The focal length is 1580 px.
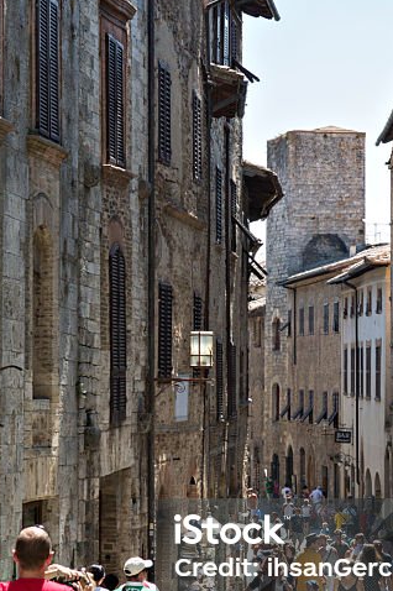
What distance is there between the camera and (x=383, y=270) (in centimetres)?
5288

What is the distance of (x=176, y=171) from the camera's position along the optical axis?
2444 cm

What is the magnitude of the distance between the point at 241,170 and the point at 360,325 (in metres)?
22.6

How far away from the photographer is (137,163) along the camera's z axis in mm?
21555

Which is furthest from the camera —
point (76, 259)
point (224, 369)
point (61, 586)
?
point (224, 369)

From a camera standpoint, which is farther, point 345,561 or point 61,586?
point 345,561

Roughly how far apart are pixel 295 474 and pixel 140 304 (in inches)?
1911

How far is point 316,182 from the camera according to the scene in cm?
6999

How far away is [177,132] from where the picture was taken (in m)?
24.6

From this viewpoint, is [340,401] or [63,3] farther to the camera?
[340,401]

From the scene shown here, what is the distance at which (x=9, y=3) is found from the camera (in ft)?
49.7

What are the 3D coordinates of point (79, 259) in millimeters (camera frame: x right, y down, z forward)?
(-1343, -418, 18218)

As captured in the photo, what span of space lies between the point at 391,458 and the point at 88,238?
105ft

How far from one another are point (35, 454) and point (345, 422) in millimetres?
44686

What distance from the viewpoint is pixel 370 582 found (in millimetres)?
18285

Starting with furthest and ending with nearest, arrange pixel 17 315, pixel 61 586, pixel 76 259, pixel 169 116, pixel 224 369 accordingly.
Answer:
1. pixel 224 369
2. pixel 169 116
3. pixel 76 259
4. pixel 17 315
5. pixel 61 586

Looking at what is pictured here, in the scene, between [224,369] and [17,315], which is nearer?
[17,315]

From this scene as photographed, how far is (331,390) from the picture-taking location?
207 ft

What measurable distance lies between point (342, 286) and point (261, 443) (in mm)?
19080

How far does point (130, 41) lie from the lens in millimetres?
21086

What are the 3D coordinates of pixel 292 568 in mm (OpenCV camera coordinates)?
(1324, 3771, 21669)

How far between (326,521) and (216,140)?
16252mm

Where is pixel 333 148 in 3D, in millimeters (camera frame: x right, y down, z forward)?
(6063, -6494, 70089)
